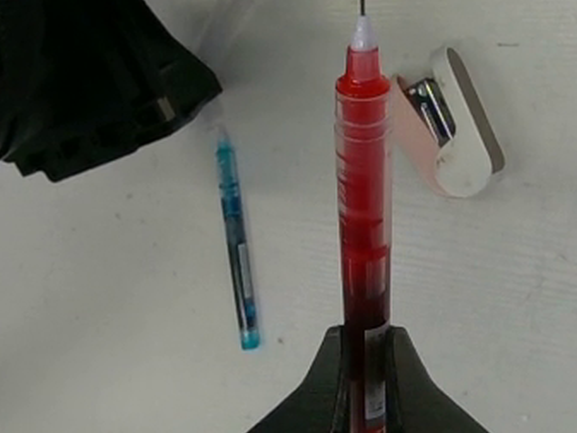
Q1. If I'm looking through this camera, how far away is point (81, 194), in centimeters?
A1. Looks like 42.6 centimeters.

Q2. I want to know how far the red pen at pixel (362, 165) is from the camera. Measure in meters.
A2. 0.112 meters from the camera.

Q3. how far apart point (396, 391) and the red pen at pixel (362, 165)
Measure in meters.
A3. Straight line: 0.037 meters.

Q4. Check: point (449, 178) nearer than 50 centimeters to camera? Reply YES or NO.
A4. YES

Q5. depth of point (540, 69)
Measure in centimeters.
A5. Roughly 28.9 centimeters.

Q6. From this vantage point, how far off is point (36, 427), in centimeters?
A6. Approximately 47.9 centimeters.

